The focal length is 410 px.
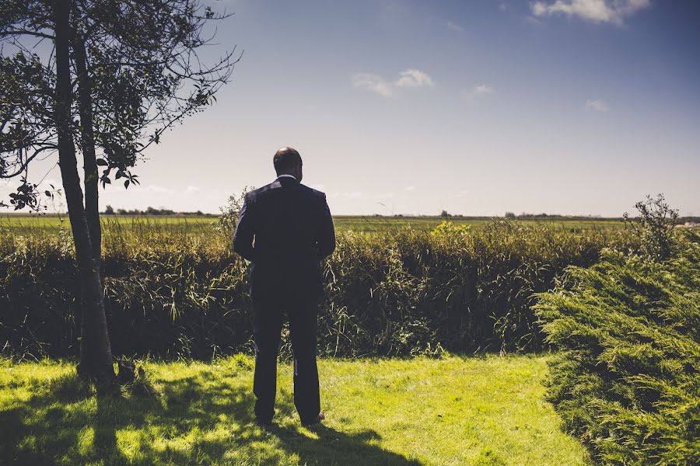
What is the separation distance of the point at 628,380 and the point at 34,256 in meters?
7.82

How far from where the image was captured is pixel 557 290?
7285mm

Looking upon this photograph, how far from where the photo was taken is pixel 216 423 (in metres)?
4.09

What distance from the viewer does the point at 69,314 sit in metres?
6.23

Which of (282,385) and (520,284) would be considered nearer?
(282,385)

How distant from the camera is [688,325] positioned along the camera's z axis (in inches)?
138

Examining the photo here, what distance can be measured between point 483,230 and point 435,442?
533 cm

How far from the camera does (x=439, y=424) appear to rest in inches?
171

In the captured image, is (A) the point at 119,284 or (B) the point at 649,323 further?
(A) the point at 119,284

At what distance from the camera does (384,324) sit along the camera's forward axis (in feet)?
22.7

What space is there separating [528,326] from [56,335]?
7.57 m

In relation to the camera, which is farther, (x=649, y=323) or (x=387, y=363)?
(x=387, y=363)

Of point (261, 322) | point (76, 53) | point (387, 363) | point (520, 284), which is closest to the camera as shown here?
point (261, 322)

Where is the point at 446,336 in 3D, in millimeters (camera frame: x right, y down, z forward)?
(1635, 1767, 6969)

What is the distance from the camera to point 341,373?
18.9ft

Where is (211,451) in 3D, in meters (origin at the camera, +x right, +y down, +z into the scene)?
(-1.21, 1.90, 3.56)

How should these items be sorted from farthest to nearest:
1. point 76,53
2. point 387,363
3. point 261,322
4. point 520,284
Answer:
1. point 520,284
2. point 387,363
3. point 76,53
4. point 261,322

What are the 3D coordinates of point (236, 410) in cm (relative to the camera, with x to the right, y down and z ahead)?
(-123, 193, 444)

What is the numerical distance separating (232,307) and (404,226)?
3776mm

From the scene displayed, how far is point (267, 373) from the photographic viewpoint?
3.89 meters

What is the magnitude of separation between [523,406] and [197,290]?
16.5 ft

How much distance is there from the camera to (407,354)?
21.8 ft

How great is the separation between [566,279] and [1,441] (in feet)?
26.1
